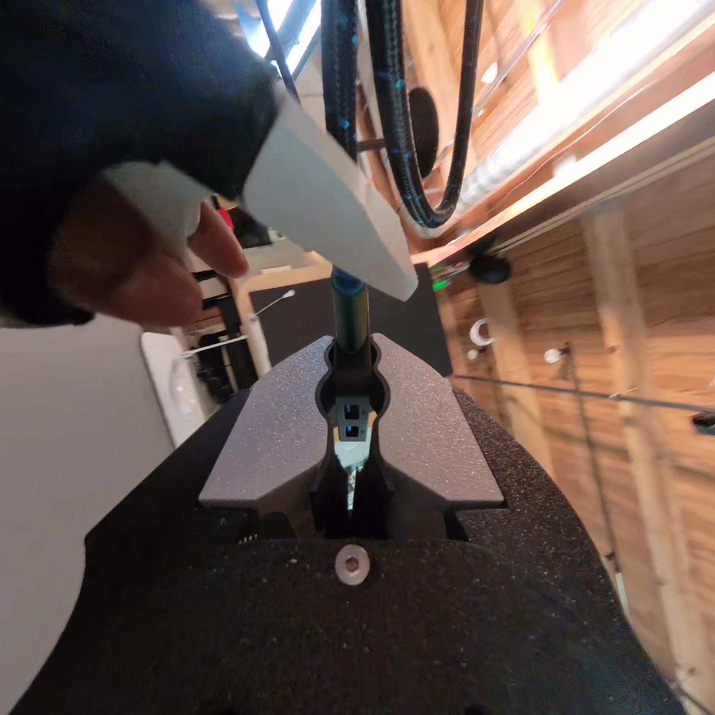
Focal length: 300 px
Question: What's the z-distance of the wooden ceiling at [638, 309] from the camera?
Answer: 2224 mm from the camera.

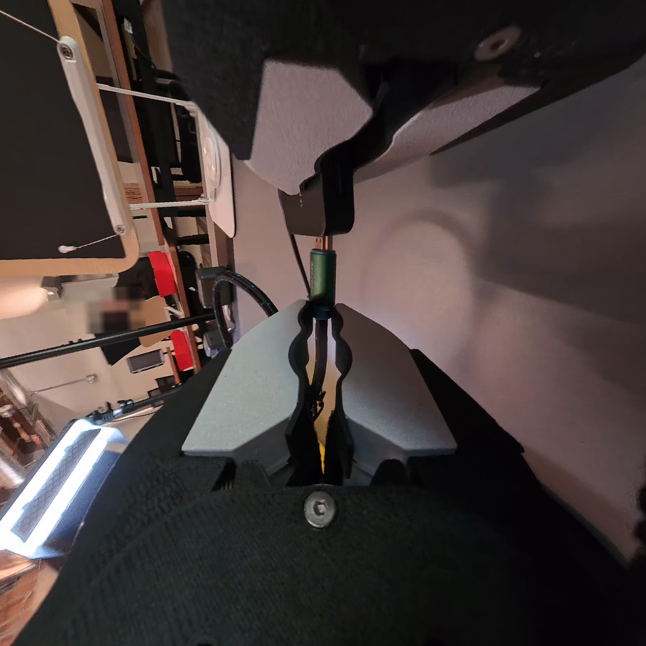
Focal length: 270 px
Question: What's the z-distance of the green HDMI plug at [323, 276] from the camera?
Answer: 123 mm from the camera.

